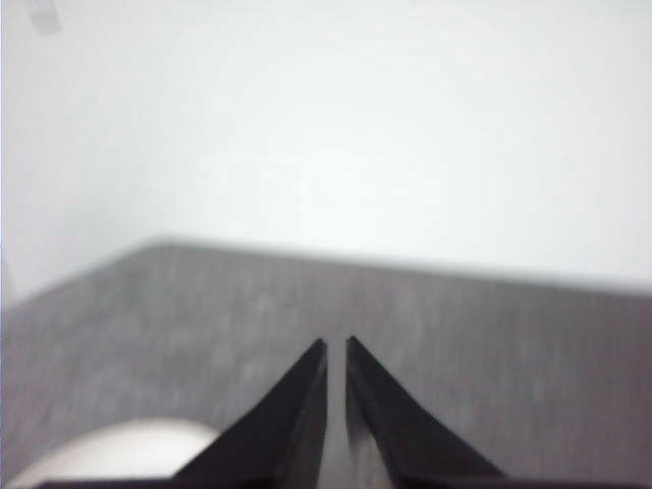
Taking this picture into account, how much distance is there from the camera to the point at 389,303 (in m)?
0.707

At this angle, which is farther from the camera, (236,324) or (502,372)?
(236,324)

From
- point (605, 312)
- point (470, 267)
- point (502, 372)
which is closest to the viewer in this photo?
point (502, 372)

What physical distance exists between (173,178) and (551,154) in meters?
0.721

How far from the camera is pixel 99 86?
0.951 meters

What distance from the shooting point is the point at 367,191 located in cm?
80.3

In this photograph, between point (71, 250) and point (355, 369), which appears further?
point (71, 250)

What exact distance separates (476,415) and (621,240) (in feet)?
1.252

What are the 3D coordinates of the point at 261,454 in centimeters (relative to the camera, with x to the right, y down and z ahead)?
(-1.1, 3.3, 7.2)

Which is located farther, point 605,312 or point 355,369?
point 605,312

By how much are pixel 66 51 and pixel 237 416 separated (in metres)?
0.864

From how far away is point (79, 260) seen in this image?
1.171m

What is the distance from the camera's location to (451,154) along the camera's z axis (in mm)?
722

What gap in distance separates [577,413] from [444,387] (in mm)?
130

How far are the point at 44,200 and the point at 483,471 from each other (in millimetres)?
1308

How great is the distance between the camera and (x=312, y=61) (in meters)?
0.763

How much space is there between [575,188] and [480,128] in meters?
0.161

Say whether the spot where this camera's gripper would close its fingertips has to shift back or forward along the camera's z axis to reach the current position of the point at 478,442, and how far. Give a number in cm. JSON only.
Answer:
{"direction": "forward", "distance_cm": 30.7}

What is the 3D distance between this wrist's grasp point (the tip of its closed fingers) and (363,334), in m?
0.512

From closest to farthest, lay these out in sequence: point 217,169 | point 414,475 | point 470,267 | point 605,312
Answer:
point 414,475 → point 605,312 → point 470,267 → point 217,169

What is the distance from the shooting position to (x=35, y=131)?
1.062 metres

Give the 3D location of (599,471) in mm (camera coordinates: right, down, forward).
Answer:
(225, 194, 390)

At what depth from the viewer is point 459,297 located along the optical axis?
0.703 m

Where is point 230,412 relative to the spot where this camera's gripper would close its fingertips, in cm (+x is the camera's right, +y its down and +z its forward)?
(-11.3, 15.3, 37.4)

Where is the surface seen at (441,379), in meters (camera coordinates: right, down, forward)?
(0.122, 0.155, 0.523)

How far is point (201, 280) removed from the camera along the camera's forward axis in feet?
2.746

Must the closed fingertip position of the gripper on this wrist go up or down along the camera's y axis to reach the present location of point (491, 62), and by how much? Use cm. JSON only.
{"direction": "up", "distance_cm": 28.7}
